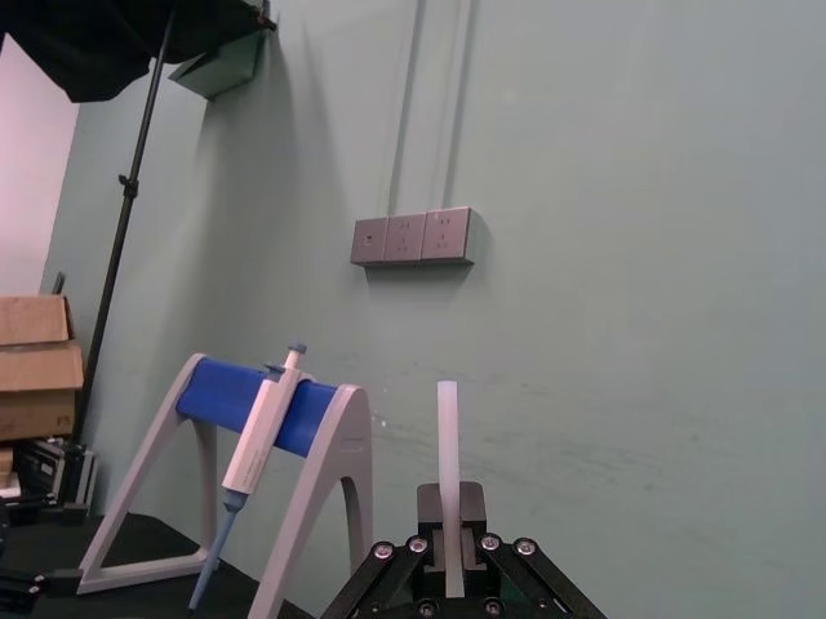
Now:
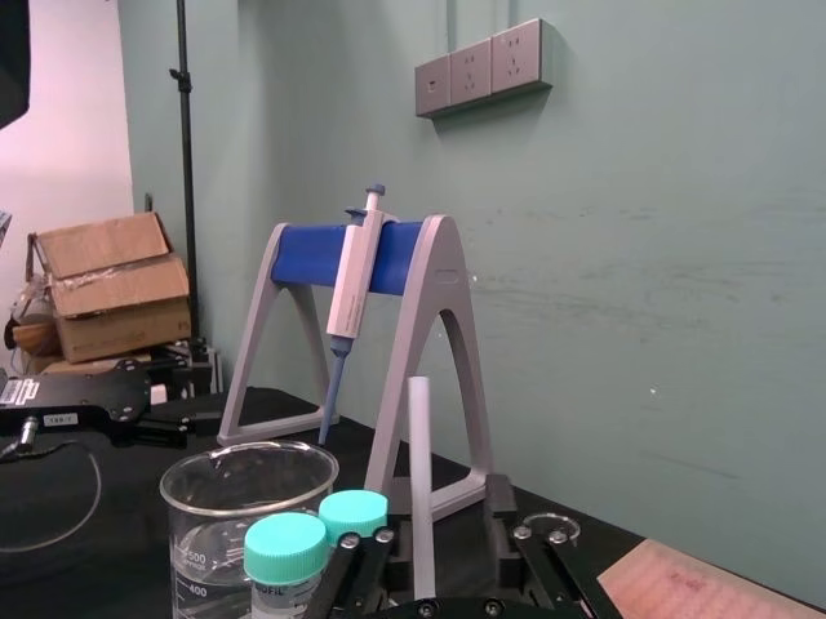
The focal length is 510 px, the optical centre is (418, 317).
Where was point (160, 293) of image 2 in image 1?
[46, 382]
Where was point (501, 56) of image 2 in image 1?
[433, 230]
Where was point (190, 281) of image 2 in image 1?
[85, 376]
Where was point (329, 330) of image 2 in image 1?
[225, 483]
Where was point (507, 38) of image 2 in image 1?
[440, 216]
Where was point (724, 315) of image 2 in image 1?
[605, 496]
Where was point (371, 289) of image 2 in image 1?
[276, 444]
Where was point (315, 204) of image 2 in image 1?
[238, 321]
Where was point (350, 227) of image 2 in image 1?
[266, 381]
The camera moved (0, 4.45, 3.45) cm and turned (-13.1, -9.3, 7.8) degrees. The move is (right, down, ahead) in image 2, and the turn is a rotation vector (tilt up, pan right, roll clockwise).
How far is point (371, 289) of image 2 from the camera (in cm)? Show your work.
Match in image 1: (276, 444)
Lens distortion: small
With the camera's turn undone = (276, 444) rotated by (13.1, 9.3, -7.8) degrees = (375, 335)
Shift in y = 335 - 289 = 46 px
Pixels from centre = 335 - 317 = 18 px
Depth = (focal length * move down - pixels from centre * move ahead) / shift = (510 * 4.45 - 18 * 3.45) / 46 = (2269.5 - 62.1) / 46 = 2207.4 / 46 = 48.0 cm
